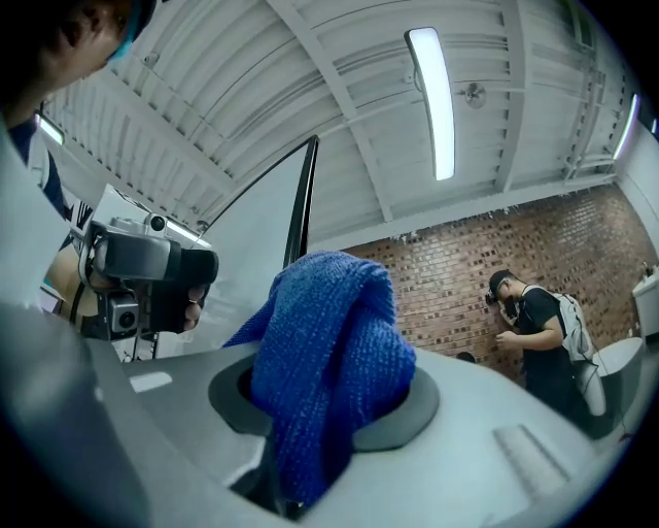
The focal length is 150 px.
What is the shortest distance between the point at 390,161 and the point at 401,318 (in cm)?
160.0

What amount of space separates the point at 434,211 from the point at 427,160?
627 mm

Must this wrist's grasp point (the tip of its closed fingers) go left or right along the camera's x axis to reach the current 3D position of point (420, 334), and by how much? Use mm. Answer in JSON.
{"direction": "right", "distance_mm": 867}

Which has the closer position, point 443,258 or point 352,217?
point 443,258

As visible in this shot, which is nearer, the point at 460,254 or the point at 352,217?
the point at 460,254

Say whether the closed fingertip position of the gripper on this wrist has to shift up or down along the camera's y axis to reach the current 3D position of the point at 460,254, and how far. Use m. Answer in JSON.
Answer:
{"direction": "up", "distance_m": 0.146}

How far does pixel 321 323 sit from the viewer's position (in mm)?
56

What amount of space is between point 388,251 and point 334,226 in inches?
37.07

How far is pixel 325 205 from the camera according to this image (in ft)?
6.609

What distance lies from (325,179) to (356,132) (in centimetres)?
64.1

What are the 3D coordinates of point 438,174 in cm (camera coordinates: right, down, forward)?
(100.4, -78.2, 110.0)

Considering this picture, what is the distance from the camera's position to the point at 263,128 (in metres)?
1.180

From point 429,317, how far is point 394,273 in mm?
559

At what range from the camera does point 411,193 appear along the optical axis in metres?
1.715

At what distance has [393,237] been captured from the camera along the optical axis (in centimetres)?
178.6

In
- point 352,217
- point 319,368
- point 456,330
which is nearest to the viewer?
point 319,368

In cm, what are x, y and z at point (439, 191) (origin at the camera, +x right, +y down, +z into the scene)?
(145.9, -91.6, 163.3)

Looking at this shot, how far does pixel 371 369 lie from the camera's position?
0.052m

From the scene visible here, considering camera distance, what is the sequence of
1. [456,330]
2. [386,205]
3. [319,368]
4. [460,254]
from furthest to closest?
[386,205]
[460,254]
[456,330]
[319,368]

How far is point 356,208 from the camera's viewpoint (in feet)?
6.644

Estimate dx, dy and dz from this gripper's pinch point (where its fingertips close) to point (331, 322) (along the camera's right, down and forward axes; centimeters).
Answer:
(0.9, -3.1, -5.0)

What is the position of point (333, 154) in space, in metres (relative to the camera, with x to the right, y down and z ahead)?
(0.087, -1.113, 1.410)

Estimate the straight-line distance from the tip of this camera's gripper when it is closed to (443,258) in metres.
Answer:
1.785

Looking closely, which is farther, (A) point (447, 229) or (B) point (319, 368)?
(A) point (447, 229)

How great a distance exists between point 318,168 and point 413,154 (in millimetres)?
1025

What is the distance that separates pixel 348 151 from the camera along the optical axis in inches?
53.94

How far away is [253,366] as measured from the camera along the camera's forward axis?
5.7 centimetres
